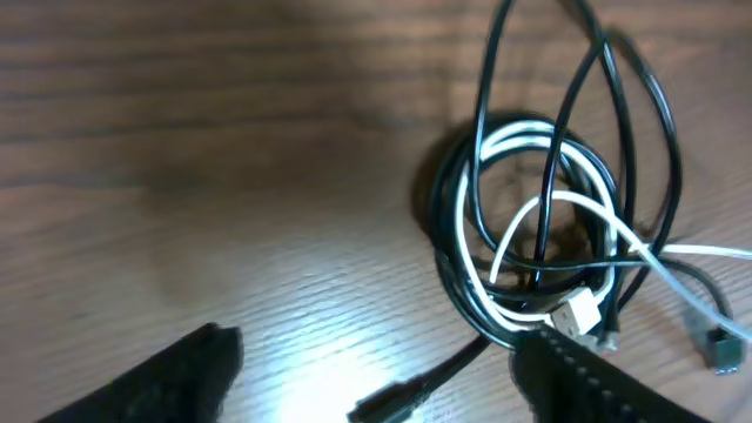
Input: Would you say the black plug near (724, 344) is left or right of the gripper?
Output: right
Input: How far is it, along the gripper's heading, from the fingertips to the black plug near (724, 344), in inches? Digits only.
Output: 3.2
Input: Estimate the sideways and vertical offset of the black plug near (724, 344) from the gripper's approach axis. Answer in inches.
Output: right by 7.4 / down by 3.2
